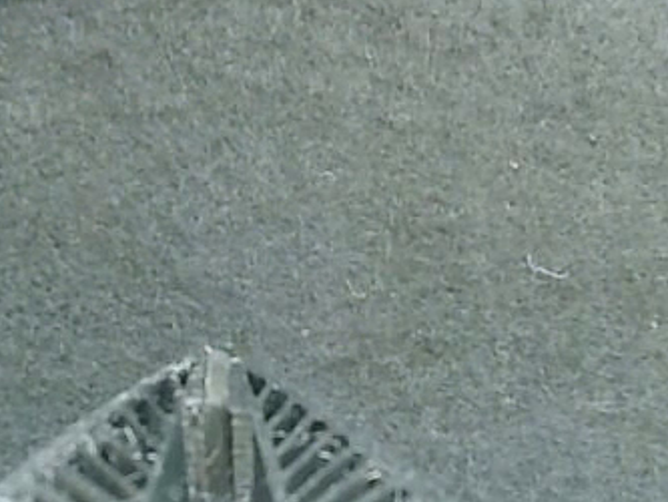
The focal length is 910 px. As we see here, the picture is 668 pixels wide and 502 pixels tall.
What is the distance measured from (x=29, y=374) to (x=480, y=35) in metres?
0.091

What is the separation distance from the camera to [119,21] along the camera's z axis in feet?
0.484

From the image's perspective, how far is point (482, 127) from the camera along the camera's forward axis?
0.151 meters

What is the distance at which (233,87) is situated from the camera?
0.485 feet

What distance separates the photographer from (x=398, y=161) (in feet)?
0.488

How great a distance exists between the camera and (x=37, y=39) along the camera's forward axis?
0.146 meters

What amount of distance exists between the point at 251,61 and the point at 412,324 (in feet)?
0.164

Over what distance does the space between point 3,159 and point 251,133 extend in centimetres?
4.0

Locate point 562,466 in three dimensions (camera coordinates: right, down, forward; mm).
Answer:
(35, 33, 146)

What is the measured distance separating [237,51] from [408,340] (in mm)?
55

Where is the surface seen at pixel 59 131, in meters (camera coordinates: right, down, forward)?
(-0.044, -0.019, 0.144)

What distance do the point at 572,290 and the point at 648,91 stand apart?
0.036 meters

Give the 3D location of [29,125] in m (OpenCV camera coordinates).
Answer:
(-0.049, -0.020, 0.144)

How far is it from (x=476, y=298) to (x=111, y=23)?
7.4 cm

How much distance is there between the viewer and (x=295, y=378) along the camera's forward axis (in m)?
0.143

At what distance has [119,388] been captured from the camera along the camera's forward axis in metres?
0.140

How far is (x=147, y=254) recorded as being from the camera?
14.3 centimetres

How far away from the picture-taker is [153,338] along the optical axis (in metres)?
0.142
